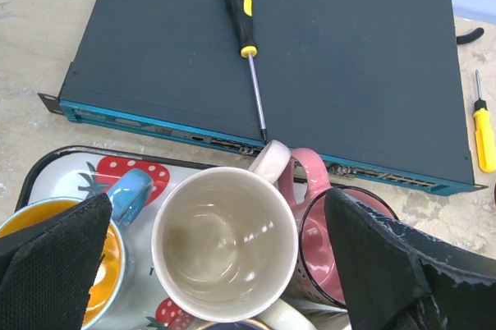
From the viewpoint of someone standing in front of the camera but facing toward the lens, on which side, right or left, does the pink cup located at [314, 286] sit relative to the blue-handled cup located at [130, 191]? left
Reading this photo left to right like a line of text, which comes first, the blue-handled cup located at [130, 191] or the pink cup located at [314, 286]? the blue-handled cup
